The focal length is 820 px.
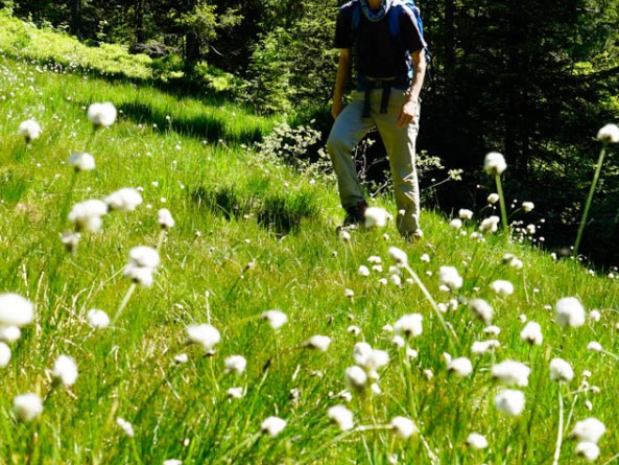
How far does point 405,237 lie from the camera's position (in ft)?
23.5

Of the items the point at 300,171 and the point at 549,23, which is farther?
the point at 549,23

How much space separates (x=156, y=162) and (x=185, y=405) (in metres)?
5.21

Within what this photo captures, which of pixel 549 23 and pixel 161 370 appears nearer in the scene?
pixel 161 370

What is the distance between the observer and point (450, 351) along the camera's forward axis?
345cm

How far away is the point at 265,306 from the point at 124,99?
9.34 meters

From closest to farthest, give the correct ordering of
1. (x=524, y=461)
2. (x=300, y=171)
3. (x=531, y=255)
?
1. (x=524, y=461)
2. (x=531, y=255)
3. (x=300, y=171)

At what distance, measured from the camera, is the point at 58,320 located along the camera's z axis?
10.4 ft

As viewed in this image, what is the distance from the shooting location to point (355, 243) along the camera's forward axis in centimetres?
616

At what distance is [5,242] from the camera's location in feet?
14.4

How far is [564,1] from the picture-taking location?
16068mm

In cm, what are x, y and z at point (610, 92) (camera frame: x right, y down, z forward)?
(580, -275, 1685)

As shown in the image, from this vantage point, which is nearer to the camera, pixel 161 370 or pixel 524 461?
pixel 524 461

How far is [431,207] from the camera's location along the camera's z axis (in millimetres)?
13077

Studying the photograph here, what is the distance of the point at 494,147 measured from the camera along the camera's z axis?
17101mm

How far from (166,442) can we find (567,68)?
1582cm

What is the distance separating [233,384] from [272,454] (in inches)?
19.6

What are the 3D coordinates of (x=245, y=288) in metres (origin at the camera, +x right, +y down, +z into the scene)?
(-0.35, 0.30, 4.33)

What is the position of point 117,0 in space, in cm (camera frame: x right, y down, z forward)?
(-1082, -1297, 4480)

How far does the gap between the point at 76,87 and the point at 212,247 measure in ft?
23.2

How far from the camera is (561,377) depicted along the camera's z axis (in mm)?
2197

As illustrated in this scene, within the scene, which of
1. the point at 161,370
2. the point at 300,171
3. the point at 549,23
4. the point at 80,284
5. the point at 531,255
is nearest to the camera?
the point at 161,370

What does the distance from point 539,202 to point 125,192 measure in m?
15.4
